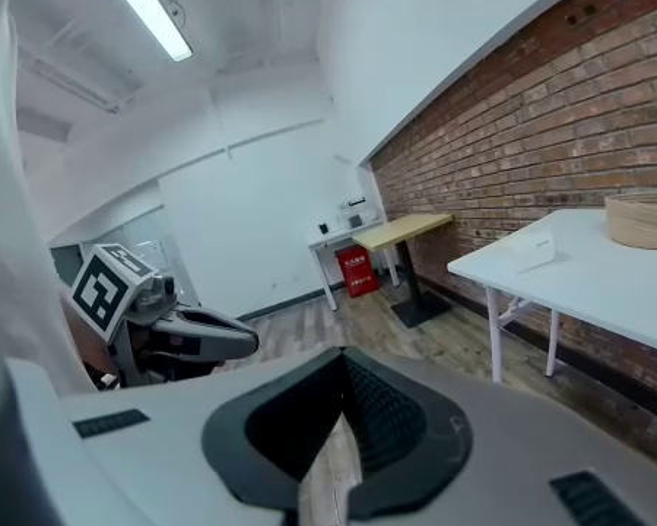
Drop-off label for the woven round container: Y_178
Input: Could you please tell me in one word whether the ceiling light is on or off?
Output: On
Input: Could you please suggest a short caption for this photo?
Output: Room with tables and brick wall
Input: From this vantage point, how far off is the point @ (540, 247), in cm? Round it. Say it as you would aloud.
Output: forty-two centimetres
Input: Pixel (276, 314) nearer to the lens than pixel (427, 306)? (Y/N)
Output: N
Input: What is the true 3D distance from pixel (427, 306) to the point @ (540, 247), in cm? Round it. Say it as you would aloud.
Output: one hundred forty-two centimetres
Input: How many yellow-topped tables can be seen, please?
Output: One
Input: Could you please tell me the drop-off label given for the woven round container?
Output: Y_178
